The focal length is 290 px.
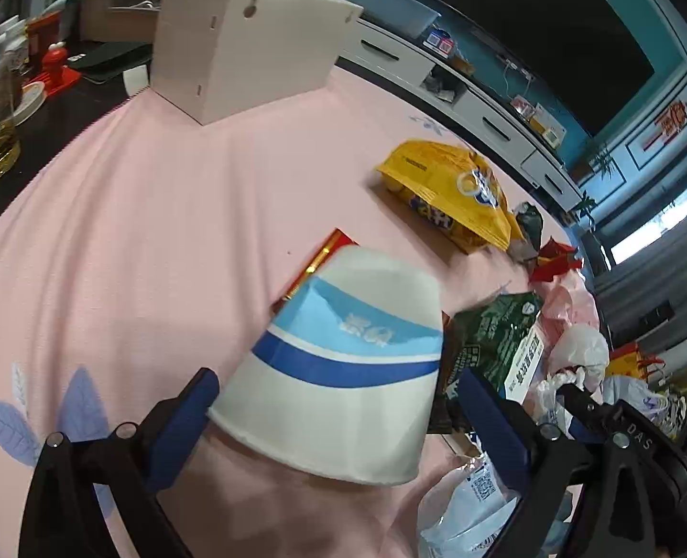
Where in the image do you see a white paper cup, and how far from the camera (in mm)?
(348, 391), 91 mm

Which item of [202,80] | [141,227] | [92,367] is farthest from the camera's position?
[202,80]

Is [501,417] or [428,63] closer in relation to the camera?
[501,417]

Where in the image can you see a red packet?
(320, 262)

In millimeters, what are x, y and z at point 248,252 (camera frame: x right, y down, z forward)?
(-54, -15, 163)

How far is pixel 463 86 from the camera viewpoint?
1.387 m

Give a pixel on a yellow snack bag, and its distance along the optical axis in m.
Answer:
[449, 191], 0.206 m

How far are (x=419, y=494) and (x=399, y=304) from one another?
4.80 inches

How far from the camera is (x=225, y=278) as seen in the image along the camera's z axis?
5.89 inches

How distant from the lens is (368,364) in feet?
0.313

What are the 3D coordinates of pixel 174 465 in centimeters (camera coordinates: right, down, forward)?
(-4.9, 5.4, 6.2)

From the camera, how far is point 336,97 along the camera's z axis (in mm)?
307

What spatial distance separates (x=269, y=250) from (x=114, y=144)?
0.505ft

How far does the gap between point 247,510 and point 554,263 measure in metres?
0.349

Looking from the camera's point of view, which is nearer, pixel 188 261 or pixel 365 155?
pixel 188 261

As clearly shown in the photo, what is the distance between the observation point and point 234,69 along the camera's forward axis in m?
0.174

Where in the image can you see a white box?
(248, 43)

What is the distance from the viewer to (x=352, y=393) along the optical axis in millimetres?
91

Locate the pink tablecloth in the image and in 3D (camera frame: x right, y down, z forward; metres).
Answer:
(133,219), at (-0.123, -0.036, 0.138)

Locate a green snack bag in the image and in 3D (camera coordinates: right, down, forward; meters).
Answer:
(492, 334), at (0.085, 0.031, 0.151)

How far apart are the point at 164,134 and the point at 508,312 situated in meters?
0.279

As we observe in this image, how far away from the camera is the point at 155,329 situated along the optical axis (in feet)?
0.393

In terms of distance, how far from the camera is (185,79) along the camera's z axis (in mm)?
170
